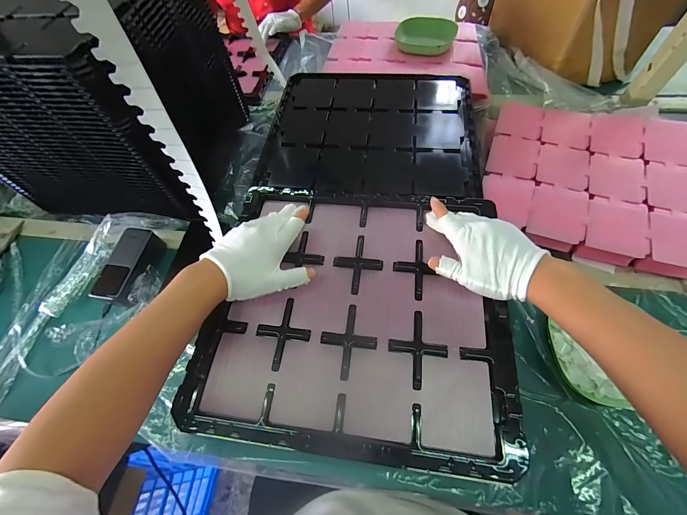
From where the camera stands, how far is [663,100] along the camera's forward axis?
2.258 ft

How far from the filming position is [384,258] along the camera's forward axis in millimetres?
412

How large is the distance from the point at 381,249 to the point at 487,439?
0.24 meters

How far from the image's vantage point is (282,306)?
39.1 cm

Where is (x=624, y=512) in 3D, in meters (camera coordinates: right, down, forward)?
(0.320, 0.291, 0.346)

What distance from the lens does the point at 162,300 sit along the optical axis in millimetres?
316

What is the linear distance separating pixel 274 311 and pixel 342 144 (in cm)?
33.4

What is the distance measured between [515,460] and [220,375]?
1.049 ft

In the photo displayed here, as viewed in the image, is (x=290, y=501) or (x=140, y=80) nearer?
(x=140, y=80)

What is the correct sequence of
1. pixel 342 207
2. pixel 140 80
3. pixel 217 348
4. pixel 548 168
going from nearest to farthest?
pixel 140 80
pixel 217 348
pixel 342 207
pixel 548 168

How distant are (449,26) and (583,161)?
1.553 feet

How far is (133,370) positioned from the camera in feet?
0.95

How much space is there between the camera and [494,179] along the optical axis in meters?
0.53

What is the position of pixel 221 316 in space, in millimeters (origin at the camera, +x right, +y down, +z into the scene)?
(-155, 75, 385)

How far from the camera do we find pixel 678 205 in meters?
0.47

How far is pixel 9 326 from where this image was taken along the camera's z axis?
52.0cm

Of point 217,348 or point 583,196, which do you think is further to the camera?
point 583,196

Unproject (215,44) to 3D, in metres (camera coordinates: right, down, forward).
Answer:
(-0.249, -0.412, 0.588)

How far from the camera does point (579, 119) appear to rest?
590 mm

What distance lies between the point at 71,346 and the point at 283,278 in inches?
14.36

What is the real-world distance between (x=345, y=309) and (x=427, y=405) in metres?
0.14

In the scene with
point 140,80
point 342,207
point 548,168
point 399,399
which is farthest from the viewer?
point 548,168

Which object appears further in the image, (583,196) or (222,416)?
(583,196)
